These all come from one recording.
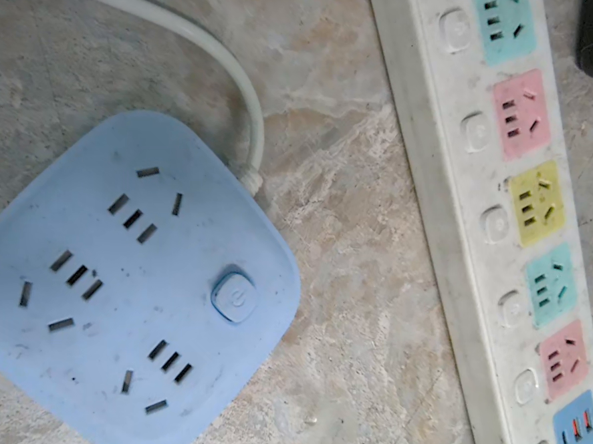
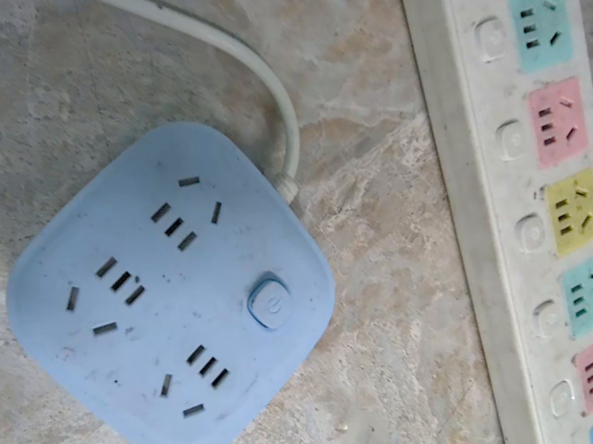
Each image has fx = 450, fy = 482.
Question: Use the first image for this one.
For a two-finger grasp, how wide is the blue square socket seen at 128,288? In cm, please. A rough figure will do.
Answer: 10

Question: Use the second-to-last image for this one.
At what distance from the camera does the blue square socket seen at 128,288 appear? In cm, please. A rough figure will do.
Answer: 15

